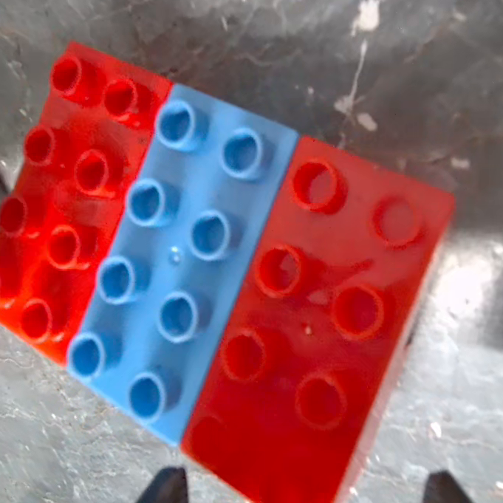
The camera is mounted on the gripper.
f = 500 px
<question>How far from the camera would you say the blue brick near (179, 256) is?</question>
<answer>About 9.9cm.</answer>
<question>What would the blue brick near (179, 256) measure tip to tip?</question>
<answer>About 6.1cm.</answer>
